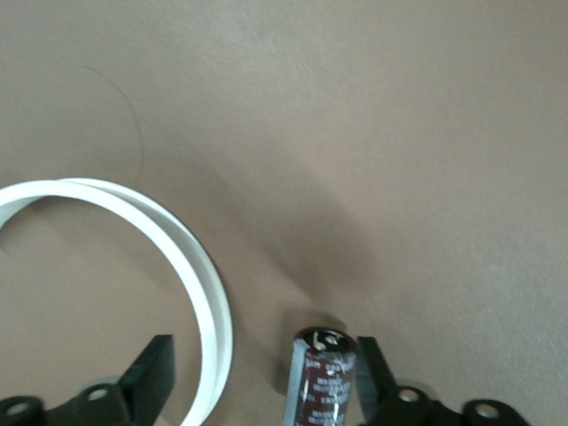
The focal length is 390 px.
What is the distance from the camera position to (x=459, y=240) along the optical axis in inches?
7.04

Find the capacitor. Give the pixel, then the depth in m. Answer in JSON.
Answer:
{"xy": [320, 385], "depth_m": 0.171}

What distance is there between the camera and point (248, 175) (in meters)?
0.19

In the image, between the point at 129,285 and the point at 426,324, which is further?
the point at 129,285

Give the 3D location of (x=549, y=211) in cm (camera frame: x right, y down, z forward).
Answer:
(11.9, -0.1, 17.1)

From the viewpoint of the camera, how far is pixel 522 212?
0.566 feet

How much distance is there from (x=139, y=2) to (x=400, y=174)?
0.15 metres

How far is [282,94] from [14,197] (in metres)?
0.14

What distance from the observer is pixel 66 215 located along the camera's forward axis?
21.2 cm

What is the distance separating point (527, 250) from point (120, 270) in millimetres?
204

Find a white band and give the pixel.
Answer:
(191, 263)

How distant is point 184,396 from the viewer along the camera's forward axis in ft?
0.71

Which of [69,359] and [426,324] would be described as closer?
[426,324]

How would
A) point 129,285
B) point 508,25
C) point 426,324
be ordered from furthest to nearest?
point 129,285
point 426,324
point 508,25

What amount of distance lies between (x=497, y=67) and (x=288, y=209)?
11.2cm

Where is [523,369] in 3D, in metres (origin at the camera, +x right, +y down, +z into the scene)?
(0.115, 0.075, 0.182)

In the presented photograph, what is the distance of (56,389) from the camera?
22.9 cm

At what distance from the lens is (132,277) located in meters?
0.21

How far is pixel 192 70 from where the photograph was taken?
0.621ft
